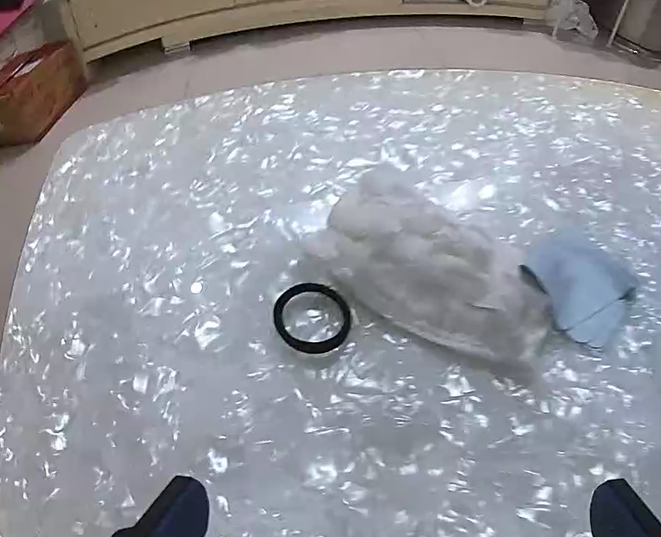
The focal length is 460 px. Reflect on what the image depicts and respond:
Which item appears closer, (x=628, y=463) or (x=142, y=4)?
(x=628, y=463)

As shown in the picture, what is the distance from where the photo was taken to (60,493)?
0.709ft

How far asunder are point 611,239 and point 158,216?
0.356 m

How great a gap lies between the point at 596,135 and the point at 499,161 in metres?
0.137

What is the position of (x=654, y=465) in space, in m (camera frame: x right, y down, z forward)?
(0.198, 0.115, 0.204)

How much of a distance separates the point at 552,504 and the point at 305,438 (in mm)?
144

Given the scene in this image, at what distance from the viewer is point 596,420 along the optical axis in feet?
0.742

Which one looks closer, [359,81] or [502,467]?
[502,467]

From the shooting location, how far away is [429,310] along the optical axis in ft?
0.845

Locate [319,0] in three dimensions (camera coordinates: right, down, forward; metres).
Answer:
(-0.070, -0.917, 1.341)

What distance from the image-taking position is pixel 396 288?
26.5 cm

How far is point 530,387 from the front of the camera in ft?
0.794

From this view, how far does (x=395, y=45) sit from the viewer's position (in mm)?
1348

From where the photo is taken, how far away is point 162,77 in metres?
1.297

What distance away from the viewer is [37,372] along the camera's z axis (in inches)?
10.39

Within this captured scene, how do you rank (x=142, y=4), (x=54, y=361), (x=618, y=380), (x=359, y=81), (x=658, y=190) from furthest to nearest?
(x=142, y=4) > (x=359, y=81) > (x=658, y=190) > (x=54, y=361) > (x=618, y=380)

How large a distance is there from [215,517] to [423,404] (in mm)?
133

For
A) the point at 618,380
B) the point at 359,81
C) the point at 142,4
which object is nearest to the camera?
the point at 618,380

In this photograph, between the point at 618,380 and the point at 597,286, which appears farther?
the point at 597,286

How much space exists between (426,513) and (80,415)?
21.9 centimetres

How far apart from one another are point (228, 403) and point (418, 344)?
0.387 feet

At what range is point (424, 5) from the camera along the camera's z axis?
1.419 metres

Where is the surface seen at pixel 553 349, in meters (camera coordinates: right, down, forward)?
(0.140, 0.048, 0.256)
